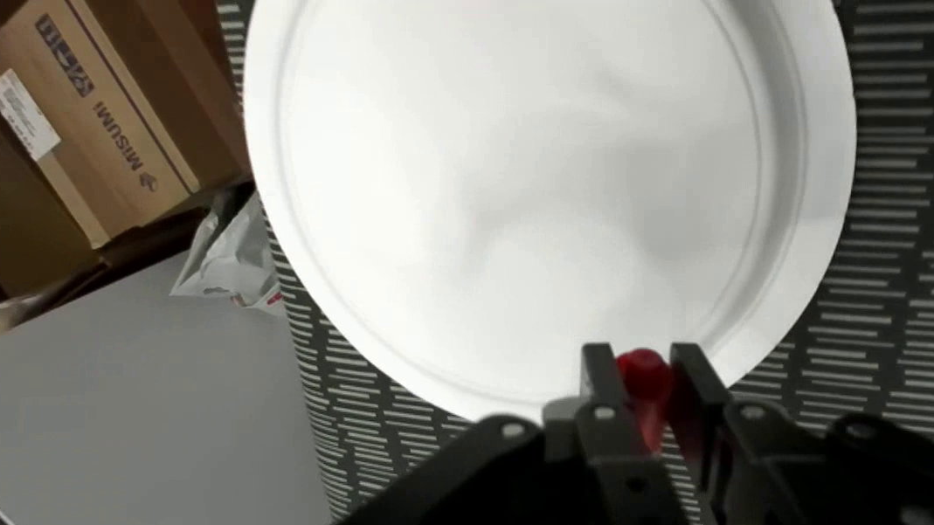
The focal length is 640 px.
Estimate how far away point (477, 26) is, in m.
0.25
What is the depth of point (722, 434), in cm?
12.4
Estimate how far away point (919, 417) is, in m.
0.27
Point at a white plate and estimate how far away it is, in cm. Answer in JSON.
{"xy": [555, 167], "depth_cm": 26.5}
